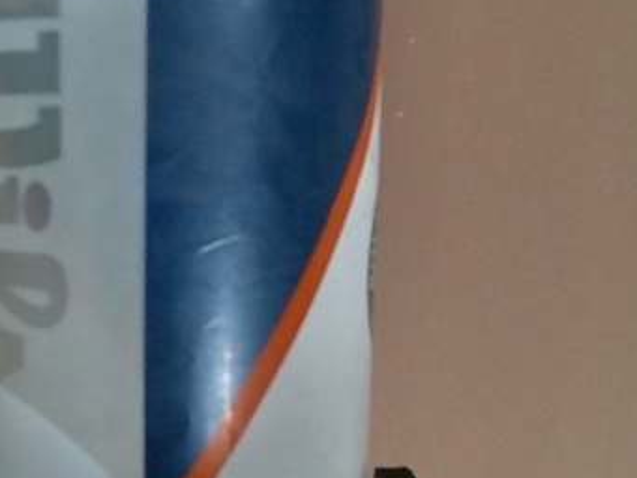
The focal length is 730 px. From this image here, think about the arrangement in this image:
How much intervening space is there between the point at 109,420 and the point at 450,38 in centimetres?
14.1

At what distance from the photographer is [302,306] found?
0.359 ft

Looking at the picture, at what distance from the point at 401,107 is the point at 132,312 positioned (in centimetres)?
11.4

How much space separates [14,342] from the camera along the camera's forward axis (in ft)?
0.33

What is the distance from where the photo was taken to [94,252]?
0.10 meters

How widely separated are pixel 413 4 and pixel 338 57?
3.56 inches

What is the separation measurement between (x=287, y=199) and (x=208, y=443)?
0.121 feet

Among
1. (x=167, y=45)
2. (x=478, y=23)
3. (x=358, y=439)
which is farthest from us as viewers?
(x=478, y=23)

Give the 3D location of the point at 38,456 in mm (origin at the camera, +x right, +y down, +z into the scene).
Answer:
(-41, 32, 102)

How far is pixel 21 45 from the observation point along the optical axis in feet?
0.30

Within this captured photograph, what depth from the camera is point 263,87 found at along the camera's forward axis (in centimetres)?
10.0

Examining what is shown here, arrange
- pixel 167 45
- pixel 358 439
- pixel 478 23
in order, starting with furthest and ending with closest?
pixel 478 23 > pixel 358 439 > pixel 167 45

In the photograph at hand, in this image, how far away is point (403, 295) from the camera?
203 mm

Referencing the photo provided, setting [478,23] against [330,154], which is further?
[478,23]

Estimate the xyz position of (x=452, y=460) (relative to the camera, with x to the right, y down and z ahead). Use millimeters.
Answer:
(40, 67, 228)

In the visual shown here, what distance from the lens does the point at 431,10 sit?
0.632 feet

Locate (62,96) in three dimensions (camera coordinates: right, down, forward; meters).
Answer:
(-0.034, -0.019, 0.093)

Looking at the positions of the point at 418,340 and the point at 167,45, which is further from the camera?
the point at 418,340

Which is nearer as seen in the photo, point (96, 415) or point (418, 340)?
point (96, 415)

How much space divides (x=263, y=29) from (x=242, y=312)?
0.04 m

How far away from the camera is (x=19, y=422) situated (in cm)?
10.1

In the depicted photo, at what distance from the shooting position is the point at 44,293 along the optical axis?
0.321 ft
